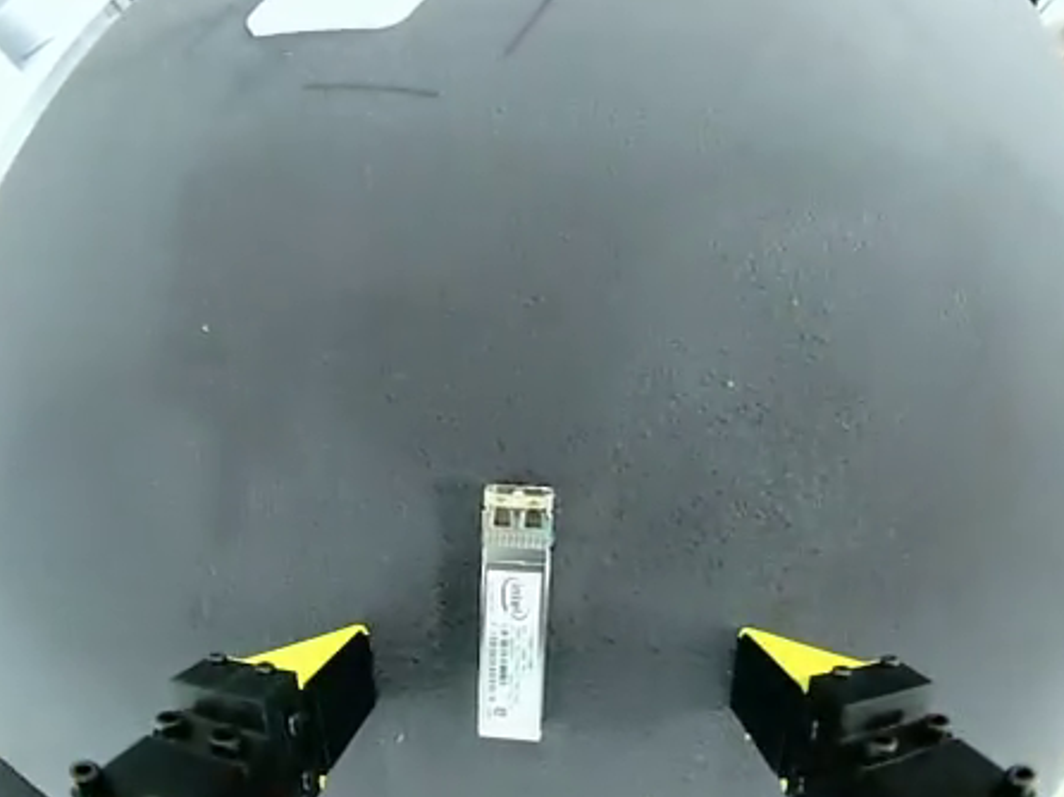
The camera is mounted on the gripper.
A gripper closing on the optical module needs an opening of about 0.014 m.
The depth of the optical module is 0.097 m.
